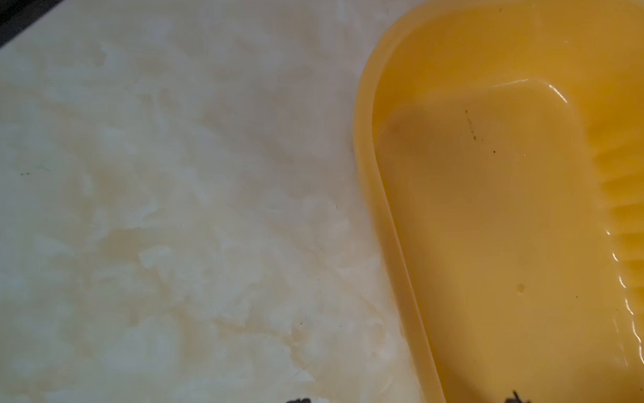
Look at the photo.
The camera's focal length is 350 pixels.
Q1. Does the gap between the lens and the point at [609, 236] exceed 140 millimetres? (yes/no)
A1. yes

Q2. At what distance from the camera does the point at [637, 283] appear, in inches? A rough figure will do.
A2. 7 inches

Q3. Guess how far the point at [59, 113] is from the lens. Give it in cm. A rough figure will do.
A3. 17 centimetres

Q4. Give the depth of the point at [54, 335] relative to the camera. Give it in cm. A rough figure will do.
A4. 16 centimetres

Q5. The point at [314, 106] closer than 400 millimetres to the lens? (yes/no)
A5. yes

